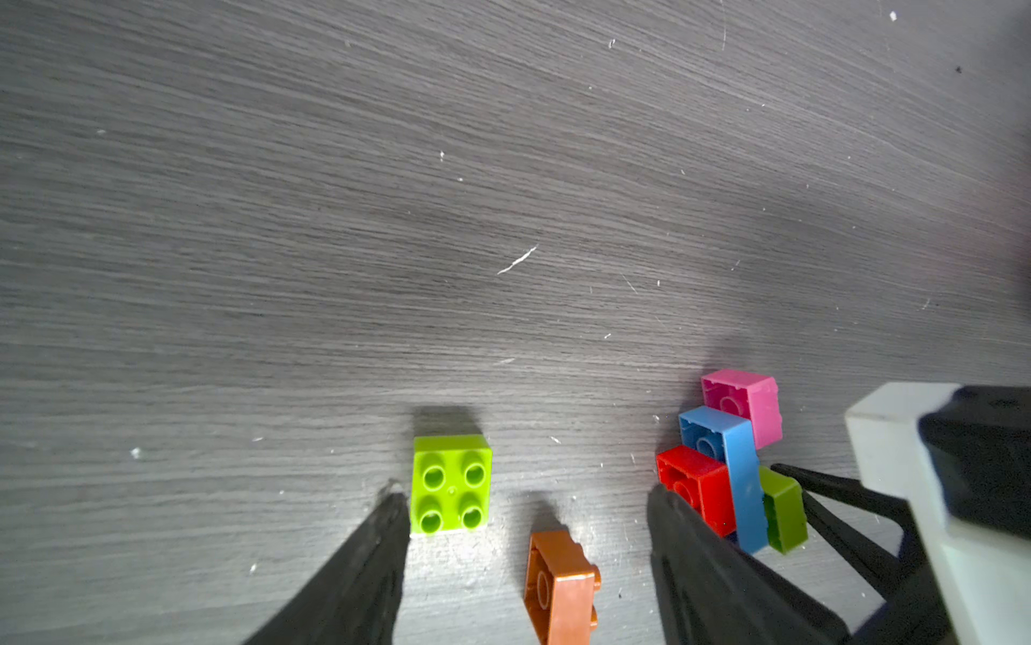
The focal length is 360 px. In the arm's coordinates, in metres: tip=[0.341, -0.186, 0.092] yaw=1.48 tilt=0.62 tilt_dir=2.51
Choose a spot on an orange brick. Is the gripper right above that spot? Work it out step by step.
Orange brick: at (560, 593)
Going straight down, the gripper lands at: (477, 455)
Error right in the picture ~ 0.032 m
Error up in the picture ~ -0.052 m
Picture right, in the arm's axes = (cos(yaw), sin(yaw)) = (cos(1.48), sin(1.48)) = (0.091, 0.996)
Picture up, in the arm's axes = (-sin(yaw), cos(yaw)) = (-0.996, 0.091)
Move = error right * picture right + error up * picture up = 0.032 * (0.091, 0.996) + (-0.052) * (-0.996, 0.091) = (0.055, 0.027) m
Target = tip + move = (0.341, -0.186) + (0.055, 0.027) = (0.396, -0.159) m
Distance to move = sqrt(0.055**2 + 0.027**2) = 0.061 m
Lined up (within 0.02 m)? 0.061 >= 0.02, so no
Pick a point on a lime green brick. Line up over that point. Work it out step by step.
Lime green brick: at (452, 485)
Going straight down, the gripper lands at: (477, 455)
Error right in the picture ~ -0.010 m
Error up in the picture ~ -0.010 m
Picture right, in the arm's axes = (cos(yaw), sin(yaw)) = (cos(1.48), sin(1.48)) = (0.091, 0.996)
Picture up, in the arm's axes = (-sin(yaw), cos(yaw)) = (-0.996, 0.091)
Move = error right * picture right + error up * picture up = -0.010 * (0.091, 0.996) + (-0.010) * (-0.996, 0.091) = (0.009, -0.011) m
Target = tip + move = (0.341, -0.186) + (0.009, -0.011) = (0.350, -0.197) m
Distance to move = sqrt(0.009**2 + (-0.011)**2) = 0.014 m
Already lined up (within 0.02 m)? 0.014 < 0.02, so yes
